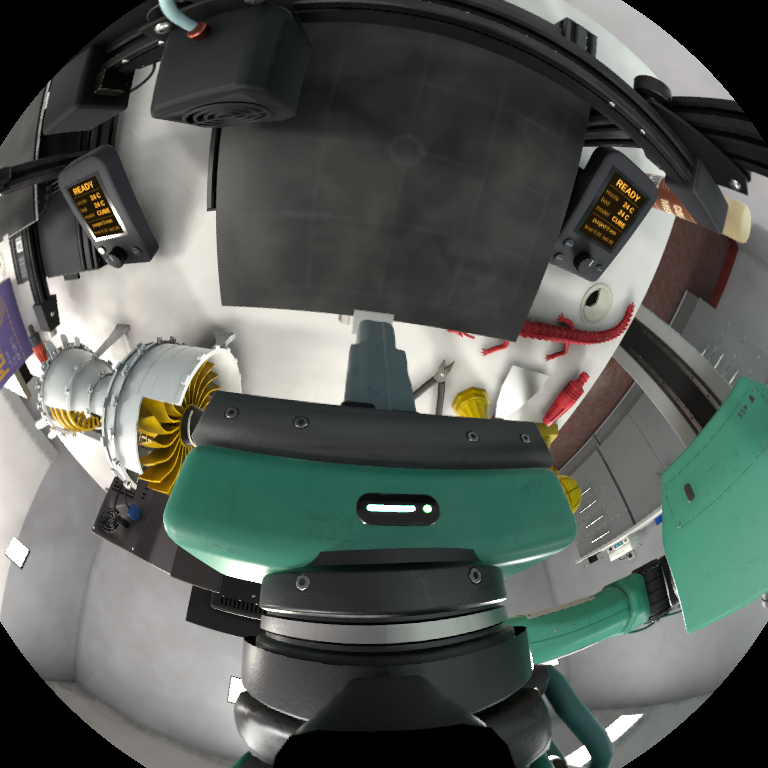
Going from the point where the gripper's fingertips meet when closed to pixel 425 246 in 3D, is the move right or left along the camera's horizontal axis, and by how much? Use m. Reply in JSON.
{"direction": "right", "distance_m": 0.032}

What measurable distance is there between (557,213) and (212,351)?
321mm

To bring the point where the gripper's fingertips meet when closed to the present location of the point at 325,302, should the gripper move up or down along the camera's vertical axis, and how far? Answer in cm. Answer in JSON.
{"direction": "up", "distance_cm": 2.7}

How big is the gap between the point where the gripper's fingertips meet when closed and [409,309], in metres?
0.041

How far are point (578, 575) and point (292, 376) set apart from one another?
339.2 cm

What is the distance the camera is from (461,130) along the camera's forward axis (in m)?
0.106

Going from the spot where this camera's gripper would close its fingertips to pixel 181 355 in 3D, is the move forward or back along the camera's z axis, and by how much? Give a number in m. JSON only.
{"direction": "forward", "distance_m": 0.053}

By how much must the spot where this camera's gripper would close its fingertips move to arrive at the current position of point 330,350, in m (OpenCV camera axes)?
(-0.061, -0.012, 0.172)

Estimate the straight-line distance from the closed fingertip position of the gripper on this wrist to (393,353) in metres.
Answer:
0.037

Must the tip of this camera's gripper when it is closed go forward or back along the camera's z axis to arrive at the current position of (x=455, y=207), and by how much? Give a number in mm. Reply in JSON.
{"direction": "back", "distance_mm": 22}

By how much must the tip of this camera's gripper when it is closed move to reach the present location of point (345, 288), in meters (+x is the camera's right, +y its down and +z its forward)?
(-0.020, -0.035, 0.012)

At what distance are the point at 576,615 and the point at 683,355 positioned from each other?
58.6cm

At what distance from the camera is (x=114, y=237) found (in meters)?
0.156

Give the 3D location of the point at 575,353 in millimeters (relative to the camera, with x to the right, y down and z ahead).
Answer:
(297, -47, 349)

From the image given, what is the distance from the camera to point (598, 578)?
5.289ft

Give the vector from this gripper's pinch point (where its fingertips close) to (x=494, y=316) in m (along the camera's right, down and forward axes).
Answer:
(0.090, -0.022, 0.028)

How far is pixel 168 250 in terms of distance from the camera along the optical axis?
0.225 meters

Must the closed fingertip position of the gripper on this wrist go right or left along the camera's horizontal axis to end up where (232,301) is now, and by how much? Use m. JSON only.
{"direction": "left", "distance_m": 0.105}

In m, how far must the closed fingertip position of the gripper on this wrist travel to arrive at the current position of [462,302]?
0.071

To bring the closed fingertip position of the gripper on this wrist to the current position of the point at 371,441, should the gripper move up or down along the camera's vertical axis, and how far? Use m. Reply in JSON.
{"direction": "down", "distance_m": 0.045}
